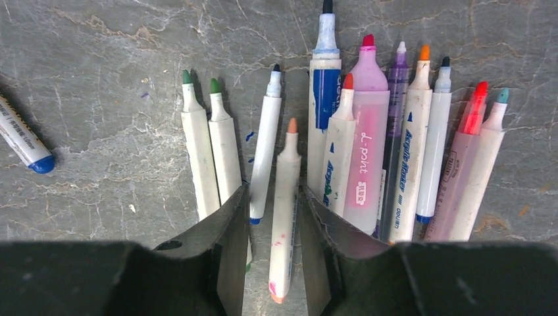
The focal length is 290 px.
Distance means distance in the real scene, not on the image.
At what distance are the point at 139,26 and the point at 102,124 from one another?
0.06 metres

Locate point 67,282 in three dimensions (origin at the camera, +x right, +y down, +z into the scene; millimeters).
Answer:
(-24, 14, 32)

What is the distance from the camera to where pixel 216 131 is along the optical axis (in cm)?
14.5

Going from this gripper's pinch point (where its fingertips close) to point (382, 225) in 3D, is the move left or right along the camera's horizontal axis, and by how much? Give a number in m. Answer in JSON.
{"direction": "right", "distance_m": 0.061}

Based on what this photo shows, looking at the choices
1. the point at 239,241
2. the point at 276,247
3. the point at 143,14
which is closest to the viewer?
the point at 239,241

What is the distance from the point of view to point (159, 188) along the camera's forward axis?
0.16 m

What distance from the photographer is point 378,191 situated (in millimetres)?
148

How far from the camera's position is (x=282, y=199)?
0.15 metres

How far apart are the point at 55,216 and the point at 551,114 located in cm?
28.3

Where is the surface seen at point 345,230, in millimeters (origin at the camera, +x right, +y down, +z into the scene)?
(21, 22, 87)

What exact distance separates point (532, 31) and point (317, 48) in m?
0.10

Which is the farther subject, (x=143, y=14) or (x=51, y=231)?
(x=51, y=231)

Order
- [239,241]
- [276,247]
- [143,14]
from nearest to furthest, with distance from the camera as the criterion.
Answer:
1. [239,241]
2. [143,14]
3. [276,247]

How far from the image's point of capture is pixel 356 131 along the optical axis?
0.443 ft

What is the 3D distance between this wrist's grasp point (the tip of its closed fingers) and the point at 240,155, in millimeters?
27

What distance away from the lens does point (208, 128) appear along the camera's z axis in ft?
0.49

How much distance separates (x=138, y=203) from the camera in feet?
0.55

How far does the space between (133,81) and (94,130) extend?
0.04 metres

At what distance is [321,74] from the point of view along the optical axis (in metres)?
0.13

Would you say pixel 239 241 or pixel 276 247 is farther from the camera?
pixel 276 247

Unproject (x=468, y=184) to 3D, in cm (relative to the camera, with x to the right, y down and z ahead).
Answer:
(10.0, 1.3, 14.8)

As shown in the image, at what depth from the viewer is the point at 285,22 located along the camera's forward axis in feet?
0.45

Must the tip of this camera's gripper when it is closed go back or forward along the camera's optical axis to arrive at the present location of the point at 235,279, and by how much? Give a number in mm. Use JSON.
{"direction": "back", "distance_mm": 59}

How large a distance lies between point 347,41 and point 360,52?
0.039ft

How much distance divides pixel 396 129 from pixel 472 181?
0.161 ft

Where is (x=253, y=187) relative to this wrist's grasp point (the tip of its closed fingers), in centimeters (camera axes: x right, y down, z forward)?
(-1.2, -0.1, 0.6)
